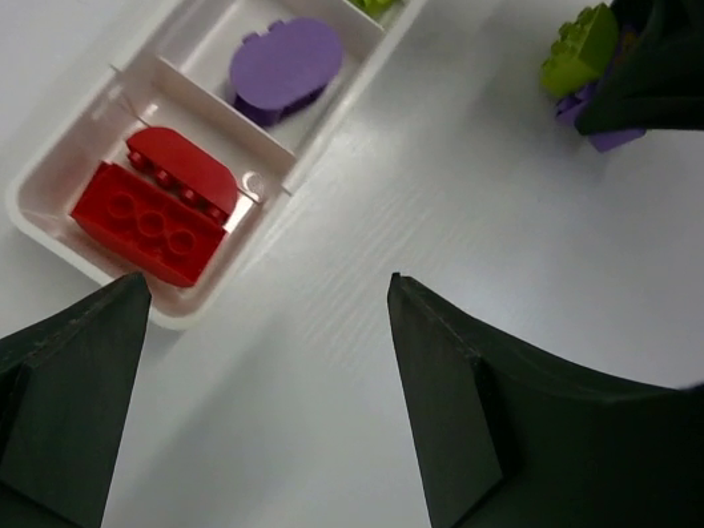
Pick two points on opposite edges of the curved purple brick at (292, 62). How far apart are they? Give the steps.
Physical size ≈ 6.5 cm
Edge pixels: (235, 99), (337, 35)
Apparent size = √((337 - 235)² + (99 - 35)²) = 120 px
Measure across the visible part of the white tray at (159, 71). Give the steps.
Physical size ≈ 9.6 cm
Edge pixels: (163, 5), (337, 125)
Apparent size = √((337 - 163)² + (125 - 5)²) = 211 px
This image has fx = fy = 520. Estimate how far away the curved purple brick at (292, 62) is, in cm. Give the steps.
Distance = focal length × physical size / apparent size = 520 × 6.5 / 120 = 28.2 cm
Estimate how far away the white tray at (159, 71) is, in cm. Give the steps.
Distance = focal length × physical size / apparent size = 520 × 9.6 / 211 = 23.7 cm
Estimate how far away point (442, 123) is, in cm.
31.9
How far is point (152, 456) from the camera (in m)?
0.261
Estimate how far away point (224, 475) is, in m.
0.266
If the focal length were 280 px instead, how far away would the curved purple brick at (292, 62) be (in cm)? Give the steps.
Distance = focal length × physical size / apparent size = 280 × 6.5 / 120 = 15.2 cm
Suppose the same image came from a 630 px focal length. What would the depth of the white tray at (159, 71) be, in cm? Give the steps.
Distance = focal length × physical size / apparent size = 630 × 9.6 / 211 = 28.7 cm
